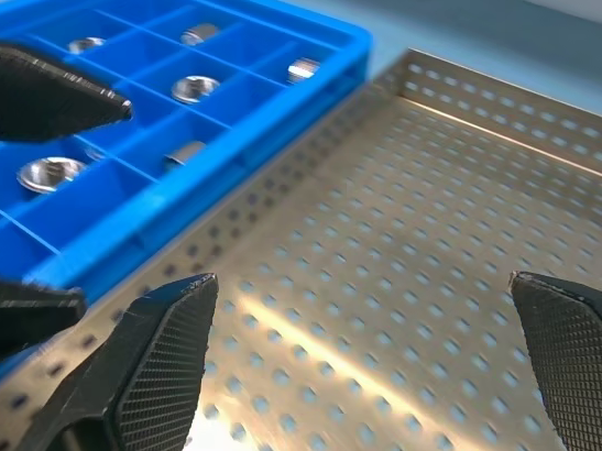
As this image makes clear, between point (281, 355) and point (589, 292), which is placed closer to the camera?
point (589, 292)

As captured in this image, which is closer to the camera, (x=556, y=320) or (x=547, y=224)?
(x=556, y=320)

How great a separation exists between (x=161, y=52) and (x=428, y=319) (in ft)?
0.924

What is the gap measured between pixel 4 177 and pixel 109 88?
156mm

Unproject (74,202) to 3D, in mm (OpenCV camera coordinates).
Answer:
(-122, -12, 236)

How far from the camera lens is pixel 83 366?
0.065m

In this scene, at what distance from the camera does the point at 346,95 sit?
0.309 meters

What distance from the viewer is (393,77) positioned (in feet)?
1.130

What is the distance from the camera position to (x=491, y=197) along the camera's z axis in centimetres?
29.5

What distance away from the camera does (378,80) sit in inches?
12.76

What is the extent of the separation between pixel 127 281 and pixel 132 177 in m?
0.075

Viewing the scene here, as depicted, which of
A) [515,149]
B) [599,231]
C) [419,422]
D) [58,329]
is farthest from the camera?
[515,149]

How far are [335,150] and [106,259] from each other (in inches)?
7.03

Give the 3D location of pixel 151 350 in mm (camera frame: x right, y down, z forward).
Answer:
(-23, 19, 66)

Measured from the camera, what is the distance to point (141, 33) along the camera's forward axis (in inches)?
13.76

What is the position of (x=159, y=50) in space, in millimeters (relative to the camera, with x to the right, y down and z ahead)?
(-111, -137, 345)

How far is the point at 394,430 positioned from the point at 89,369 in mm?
164

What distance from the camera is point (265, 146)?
0.252 meters

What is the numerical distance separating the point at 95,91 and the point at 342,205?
0.176 metres

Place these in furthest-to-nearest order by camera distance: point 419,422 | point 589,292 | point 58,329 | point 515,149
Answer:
point 515,149
point 419,422
point 58,329
point 589,292

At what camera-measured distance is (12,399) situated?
165 mm

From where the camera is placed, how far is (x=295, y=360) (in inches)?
8.39

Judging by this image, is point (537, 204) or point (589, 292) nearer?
point (589, 292)
